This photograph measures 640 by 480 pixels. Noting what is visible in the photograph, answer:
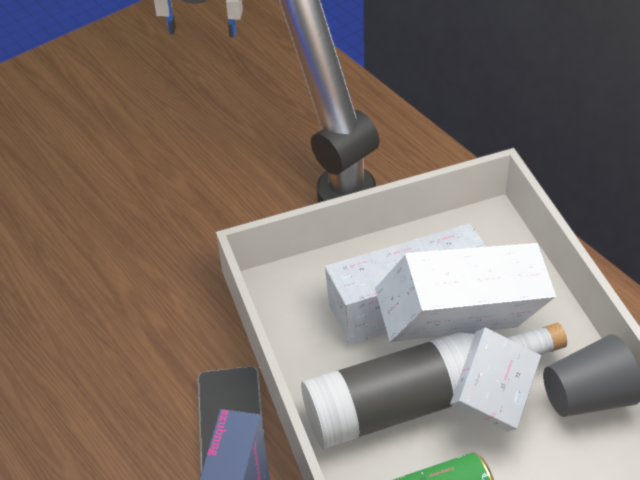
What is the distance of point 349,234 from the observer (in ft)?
4.607

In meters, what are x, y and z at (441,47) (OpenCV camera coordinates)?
(0.222, -0.351, 1.993)

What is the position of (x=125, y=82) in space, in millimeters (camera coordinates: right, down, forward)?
(-293, -237, 1647)

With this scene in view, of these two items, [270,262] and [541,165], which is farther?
[541,165]

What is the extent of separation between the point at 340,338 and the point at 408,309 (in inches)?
6.61

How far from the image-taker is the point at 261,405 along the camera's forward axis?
1.249 metres

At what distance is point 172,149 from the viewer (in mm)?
1543

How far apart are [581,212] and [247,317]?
83.0 centimetres

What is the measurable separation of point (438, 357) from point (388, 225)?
0.905 feet

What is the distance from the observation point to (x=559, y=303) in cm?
132.8

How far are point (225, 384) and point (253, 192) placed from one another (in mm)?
319

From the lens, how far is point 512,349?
117.7cm

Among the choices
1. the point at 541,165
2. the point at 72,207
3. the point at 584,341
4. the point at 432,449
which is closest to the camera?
the point at 432,449

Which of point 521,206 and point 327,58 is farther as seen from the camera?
point 521,206

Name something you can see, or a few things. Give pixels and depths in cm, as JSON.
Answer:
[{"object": "cup", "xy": [594, 379], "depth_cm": 116.8}]

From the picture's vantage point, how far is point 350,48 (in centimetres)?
294.4

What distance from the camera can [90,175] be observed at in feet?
4.968

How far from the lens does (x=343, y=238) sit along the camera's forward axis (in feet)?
4.612
